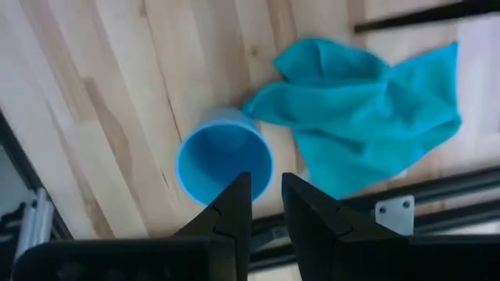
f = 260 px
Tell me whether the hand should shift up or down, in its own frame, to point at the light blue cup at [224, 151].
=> down
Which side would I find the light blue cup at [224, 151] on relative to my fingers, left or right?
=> left
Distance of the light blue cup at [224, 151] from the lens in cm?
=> 30.5
